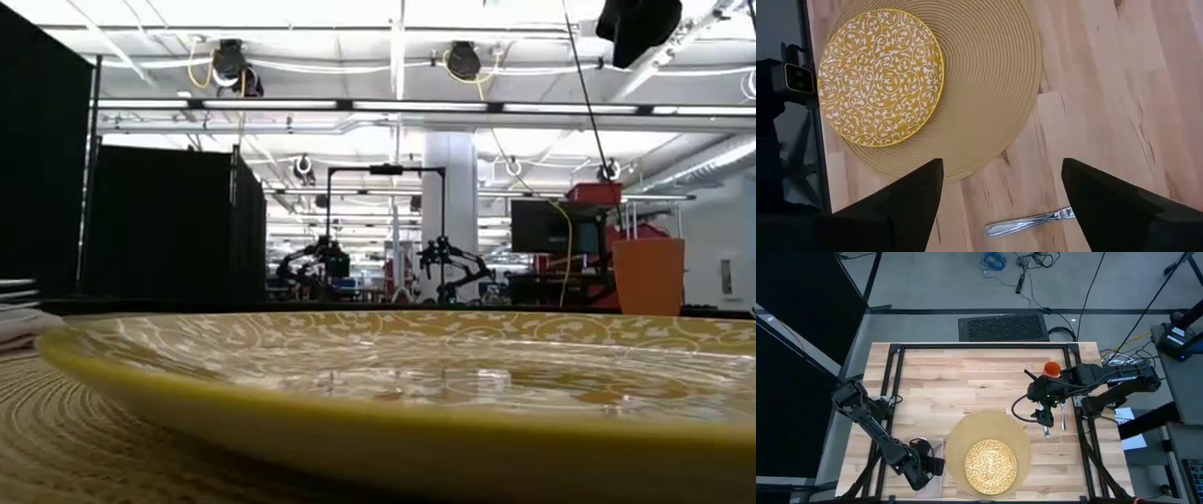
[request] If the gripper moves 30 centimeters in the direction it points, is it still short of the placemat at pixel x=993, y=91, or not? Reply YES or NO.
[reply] NO
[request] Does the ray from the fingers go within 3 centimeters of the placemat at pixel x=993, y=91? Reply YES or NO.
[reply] YES
